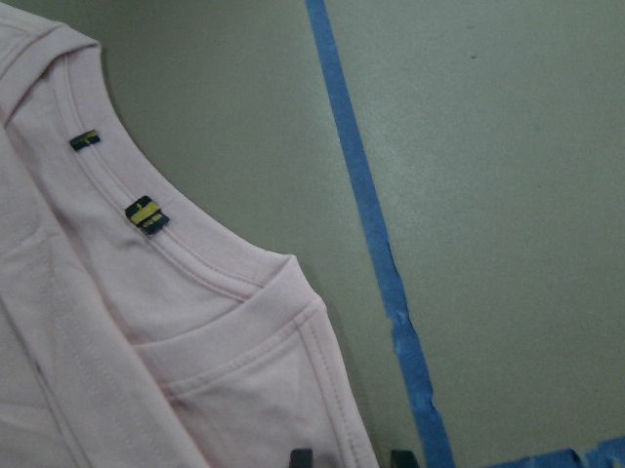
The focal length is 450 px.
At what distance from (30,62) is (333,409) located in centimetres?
21.4

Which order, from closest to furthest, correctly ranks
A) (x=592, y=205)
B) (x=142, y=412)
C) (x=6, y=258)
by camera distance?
(x=142, y=412)
(x=6, y=258)
(x=592, y=205)

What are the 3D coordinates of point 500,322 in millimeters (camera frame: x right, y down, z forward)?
(73, 35, 176)

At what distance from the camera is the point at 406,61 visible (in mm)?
229

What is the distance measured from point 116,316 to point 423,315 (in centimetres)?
11.8

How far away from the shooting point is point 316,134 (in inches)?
8.28

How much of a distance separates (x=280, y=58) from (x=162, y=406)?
0.554ft

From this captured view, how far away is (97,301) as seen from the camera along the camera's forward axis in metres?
0.173

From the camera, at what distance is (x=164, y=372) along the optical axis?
0.536 ft

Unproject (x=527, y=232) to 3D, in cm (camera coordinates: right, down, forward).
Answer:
(9.1, 0.0, 19.3)

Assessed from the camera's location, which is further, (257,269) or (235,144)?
(235,144)

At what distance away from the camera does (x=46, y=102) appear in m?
0.211

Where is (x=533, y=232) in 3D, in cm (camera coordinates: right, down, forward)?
(9.4, 0.0, 19.3)

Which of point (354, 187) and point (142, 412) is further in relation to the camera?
point (354, 187)

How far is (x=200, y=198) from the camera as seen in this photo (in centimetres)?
19.5

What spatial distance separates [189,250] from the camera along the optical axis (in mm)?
184

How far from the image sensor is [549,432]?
0.526 ft

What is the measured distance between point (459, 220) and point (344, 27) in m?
0.121

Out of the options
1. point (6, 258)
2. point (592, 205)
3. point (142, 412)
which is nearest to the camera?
point (142, 412)

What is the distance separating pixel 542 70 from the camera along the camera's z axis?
0.751 ft

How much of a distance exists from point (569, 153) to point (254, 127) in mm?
147

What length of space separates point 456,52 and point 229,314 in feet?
0.572
